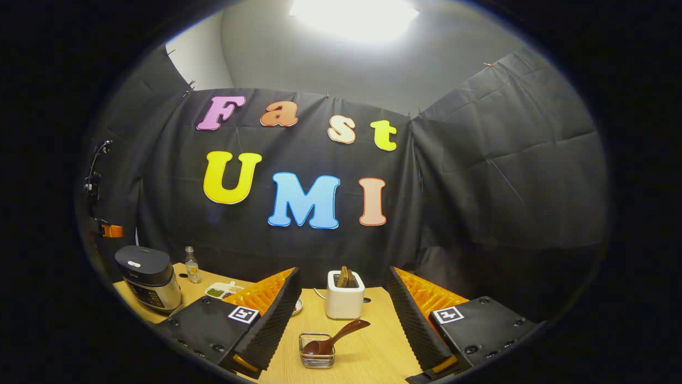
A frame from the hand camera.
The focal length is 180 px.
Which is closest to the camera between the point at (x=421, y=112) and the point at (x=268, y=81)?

The point at (x=421, y=112) is the nearer one.

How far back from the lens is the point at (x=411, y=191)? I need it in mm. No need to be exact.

1031 millimeters, roughly.

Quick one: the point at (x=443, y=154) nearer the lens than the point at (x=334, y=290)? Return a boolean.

False

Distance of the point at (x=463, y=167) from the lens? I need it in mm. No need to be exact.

746 millimeters or so.

